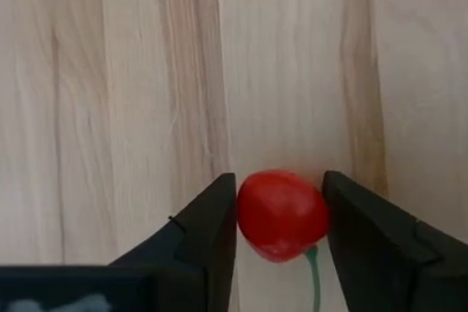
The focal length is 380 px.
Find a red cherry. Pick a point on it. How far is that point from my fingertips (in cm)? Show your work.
Where the fingertips would meet: at (280, 189), depth ≈ 10.9 cm
Red cherry: at (282, 208), depth ≈ 9.3 cm
Ahead = object depth - fingertip depth = 9.3 - 10.9 = -1.6 cm
Right of the fingertips ≈ -0.1 cm
Down from the fingertips ≈ 0.2 cm
Straight-line distance = √(ahead² + right² + down²) = √((-1.6)² + (-0.1)² + 0.2²) = 1.6 cm
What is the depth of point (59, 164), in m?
0.14
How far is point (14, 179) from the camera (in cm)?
14.4
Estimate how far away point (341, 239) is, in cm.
8.9
